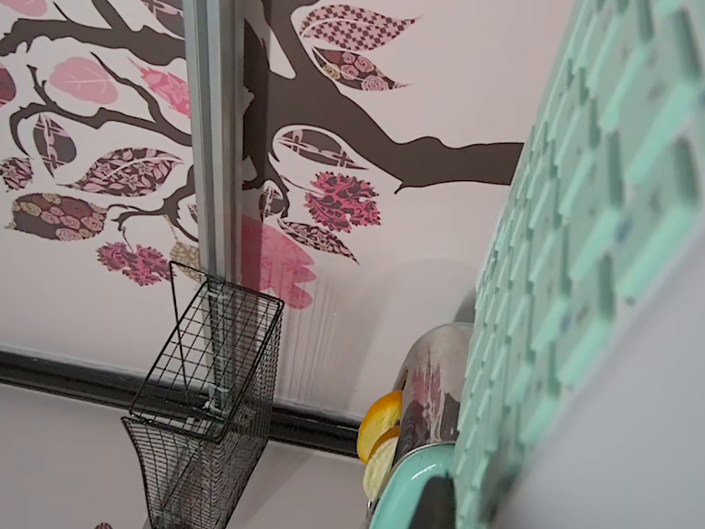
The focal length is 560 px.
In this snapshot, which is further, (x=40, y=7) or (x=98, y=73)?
(x=98, y=73)

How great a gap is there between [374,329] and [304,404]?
9.98 inches

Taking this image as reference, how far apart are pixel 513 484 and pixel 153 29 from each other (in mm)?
474

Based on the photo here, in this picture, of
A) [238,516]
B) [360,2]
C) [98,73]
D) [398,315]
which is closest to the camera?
[360,2]

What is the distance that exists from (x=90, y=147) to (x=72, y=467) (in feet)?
1.658

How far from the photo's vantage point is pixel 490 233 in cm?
57.2

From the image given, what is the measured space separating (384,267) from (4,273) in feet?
1.550

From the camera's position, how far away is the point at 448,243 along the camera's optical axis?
23.52 inches

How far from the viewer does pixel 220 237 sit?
59.9cm

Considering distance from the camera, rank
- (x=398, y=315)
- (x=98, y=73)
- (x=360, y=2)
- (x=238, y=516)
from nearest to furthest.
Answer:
(x=360, y=2), (x=98, y=73), (x=398, y=315), (x=238, y=516)

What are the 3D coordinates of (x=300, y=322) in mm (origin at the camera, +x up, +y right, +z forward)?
(-65, -59, 780)

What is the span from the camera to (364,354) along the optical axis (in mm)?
814

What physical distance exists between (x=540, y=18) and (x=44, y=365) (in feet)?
2.829

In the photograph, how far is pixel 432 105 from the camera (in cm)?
46.6

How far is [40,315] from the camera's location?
872mm

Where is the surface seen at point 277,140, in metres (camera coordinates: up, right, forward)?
(0.109, -0.066, 0.541)

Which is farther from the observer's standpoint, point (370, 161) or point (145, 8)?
point (370, 161)

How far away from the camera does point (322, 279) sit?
70.0 cm

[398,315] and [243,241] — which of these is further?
[398,315]

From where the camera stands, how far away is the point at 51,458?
93.3 centimetres

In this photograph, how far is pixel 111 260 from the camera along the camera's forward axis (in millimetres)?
735

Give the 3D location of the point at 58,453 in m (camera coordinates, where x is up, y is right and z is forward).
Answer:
(-0.233, -0.389, 0.938)

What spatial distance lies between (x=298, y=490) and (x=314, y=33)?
2.270 ft
